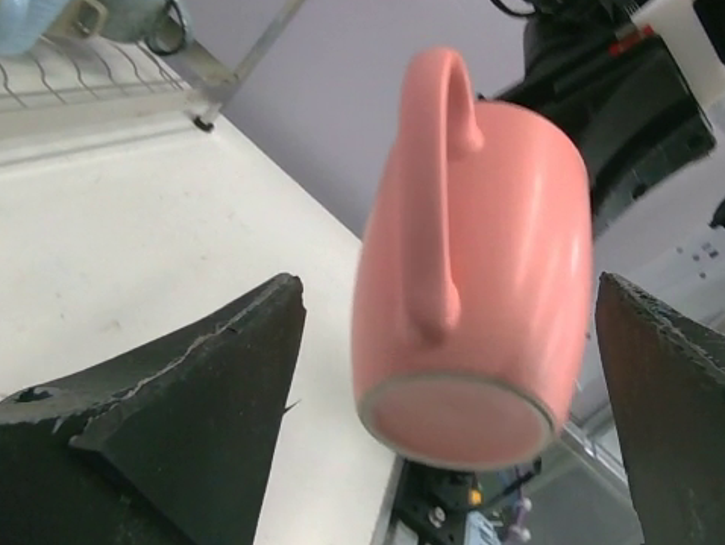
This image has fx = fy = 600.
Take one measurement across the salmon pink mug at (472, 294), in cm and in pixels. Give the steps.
Physical span ~ 12.1 cm
Opposite edges: (444, 466), (505, 104)
Span in pixels = sqrt((505 - 444)**2 + (466 - 104)**2) = 367 px
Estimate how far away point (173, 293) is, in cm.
46.5
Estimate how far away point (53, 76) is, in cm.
48.1
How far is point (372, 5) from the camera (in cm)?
74.4
